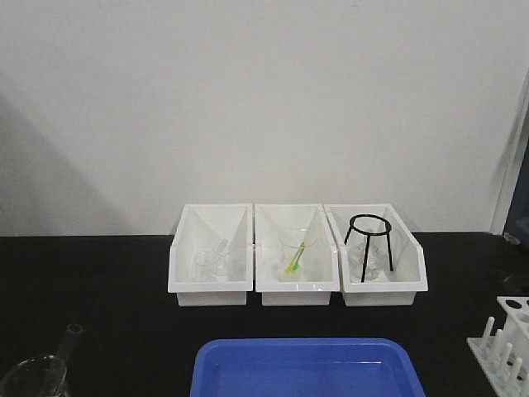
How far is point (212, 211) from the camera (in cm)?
92.4
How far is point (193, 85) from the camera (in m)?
0.87
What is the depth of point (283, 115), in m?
0.91
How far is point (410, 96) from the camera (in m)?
0.90
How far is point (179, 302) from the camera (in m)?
0.77
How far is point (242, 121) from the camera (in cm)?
90.9
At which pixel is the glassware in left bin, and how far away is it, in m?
(213, 265), 0.854 m
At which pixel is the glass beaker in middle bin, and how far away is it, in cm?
(294, 248), 94.0 cm
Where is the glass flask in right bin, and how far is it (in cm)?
(377, 270), 86.6 cm
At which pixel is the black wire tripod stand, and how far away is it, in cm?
(352, 228), 92.7 cm
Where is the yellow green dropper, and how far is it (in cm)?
(293, 266), 85.8 cm
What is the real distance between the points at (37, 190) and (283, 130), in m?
0.60
